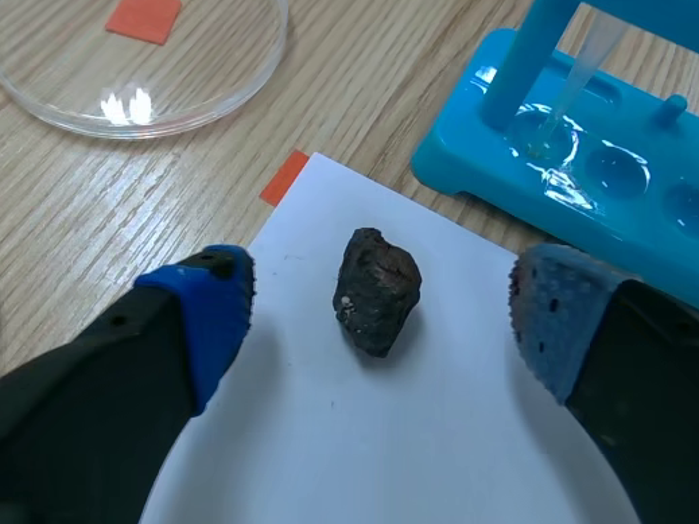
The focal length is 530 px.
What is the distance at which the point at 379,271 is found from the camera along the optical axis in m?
0.11

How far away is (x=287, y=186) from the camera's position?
144 mm

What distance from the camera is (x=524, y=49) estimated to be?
120mm

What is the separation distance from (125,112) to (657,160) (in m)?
0.15

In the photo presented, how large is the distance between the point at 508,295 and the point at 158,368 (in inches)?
3.46

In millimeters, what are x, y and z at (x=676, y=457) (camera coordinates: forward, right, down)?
(84, 52, 31)

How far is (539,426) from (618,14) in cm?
8.7

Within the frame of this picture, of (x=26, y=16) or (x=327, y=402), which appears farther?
(x=26, y=16)

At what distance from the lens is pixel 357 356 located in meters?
0.13

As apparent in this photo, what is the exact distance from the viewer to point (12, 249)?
0.417 feet

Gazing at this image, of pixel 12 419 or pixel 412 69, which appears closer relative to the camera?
pixel 12 419

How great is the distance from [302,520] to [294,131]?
0.333ft

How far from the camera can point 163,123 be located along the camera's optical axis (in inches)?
5.79

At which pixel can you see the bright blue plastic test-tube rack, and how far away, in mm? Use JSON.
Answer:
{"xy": [628, 139], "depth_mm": 147}

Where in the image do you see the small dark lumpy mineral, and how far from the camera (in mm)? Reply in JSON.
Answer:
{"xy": [375, 290], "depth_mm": 115}

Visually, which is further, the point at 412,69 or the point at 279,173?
the point at 412,69

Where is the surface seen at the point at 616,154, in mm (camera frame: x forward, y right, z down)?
(144, 72, -29)

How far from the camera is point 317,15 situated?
0.17 m

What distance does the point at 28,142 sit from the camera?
14.1 centimetres
